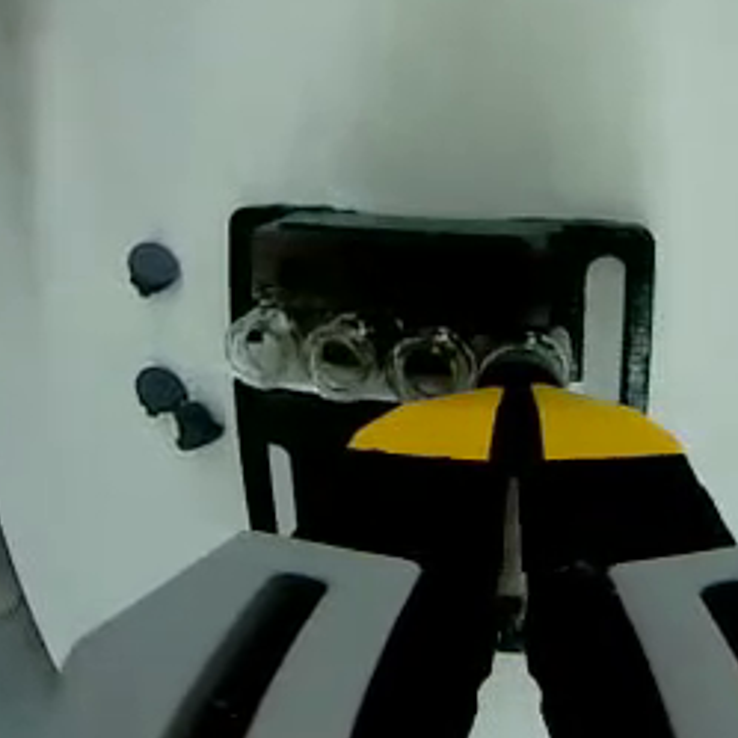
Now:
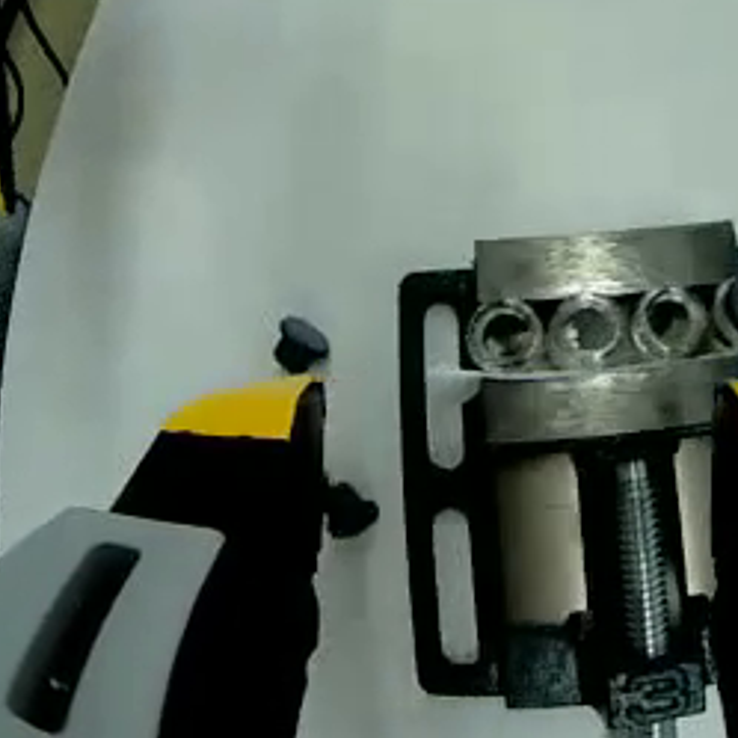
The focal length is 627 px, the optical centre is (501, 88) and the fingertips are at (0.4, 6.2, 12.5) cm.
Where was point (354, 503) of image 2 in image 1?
[204, 421]
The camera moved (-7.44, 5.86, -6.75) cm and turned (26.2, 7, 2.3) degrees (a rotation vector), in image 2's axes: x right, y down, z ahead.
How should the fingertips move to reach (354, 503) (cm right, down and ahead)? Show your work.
Match in image 1: (204, 421)
Lens distortion: too large to triangulate
Depth by eye ≈ 16.4 cm
Right of the camera ≈ -4.7 cm
Down from the camera ≈ 13.2 cm
Offset = (right, down, depth) - fingertips = (-4.7, 13.2, 16.4) - (0.4, 6.2, 12.5) = (-5.1, 7.0, 3.9) cm
Would closing now pinch that exact spot? no
